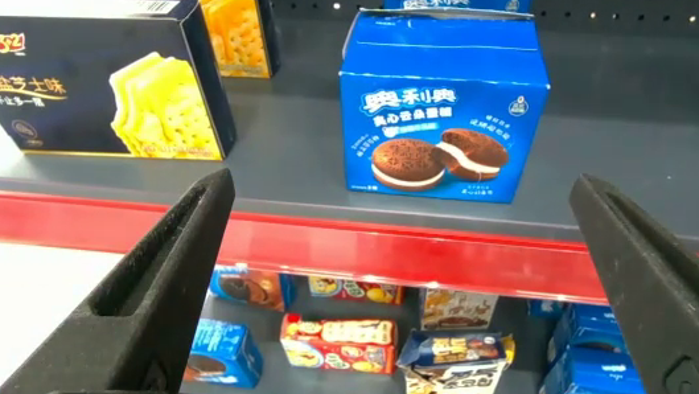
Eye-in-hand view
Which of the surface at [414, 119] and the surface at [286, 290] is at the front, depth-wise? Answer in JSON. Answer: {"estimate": "surface at [414, 119]"}
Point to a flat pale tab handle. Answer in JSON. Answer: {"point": null}
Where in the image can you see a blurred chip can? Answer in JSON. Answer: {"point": null}
